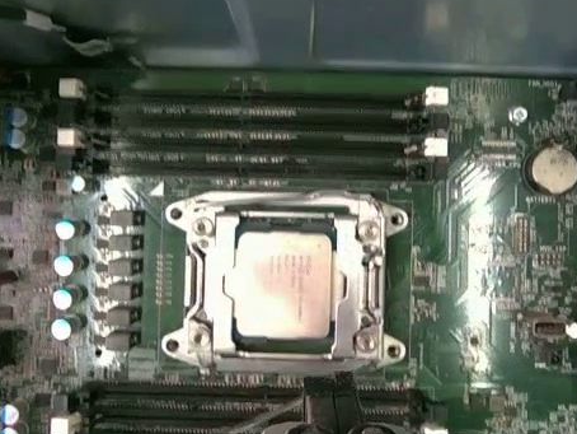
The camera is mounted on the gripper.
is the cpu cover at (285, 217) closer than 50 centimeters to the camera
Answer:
yes
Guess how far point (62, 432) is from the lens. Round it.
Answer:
Estimated at 20 centimeters.
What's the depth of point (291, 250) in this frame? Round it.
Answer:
Close to 21 centimeters.
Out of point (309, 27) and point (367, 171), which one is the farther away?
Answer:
Point (367, 171) is the farther one.
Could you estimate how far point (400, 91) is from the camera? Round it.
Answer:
About 21 centimeters from the camera.
